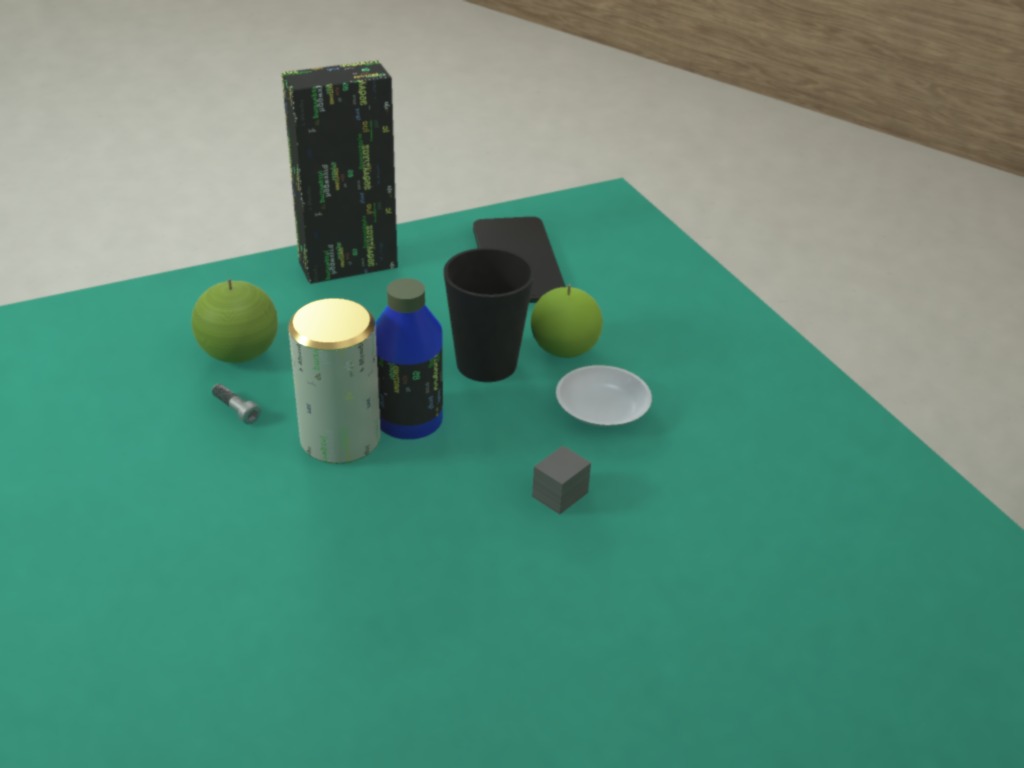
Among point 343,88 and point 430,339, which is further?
point 343,88

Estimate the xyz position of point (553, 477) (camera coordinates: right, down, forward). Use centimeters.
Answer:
(3.2, 7.2, 89.5)

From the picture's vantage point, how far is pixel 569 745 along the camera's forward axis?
2.438 feet

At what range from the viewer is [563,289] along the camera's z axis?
1054 mm

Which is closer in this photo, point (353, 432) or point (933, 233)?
point (353, 432)

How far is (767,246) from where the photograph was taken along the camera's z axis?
2878 mm

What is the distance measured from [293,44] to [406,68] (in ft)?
1.357

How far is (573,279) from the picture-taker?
117.8cm

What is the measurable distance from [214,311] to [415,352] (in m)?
0.203

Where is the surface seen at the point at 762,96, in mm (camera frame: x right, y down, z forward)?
(772, -886, 3588)

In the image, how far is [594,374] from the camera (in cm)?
103.4

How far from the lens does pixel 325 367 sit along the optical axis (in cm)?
88.2

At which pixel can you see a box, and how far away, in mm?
(342,169), 1094 mm

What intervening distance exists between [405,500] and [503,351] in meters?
0.174

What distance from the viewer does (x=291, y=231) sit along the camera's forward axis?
2.859 meters

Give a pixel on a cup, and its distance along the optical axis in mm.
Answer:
[488,317], 985 mm

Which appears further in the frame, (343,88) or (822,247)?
(822,247)

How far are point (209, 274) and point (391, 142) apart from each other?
0.232m

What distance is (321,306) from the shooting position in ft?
2.982
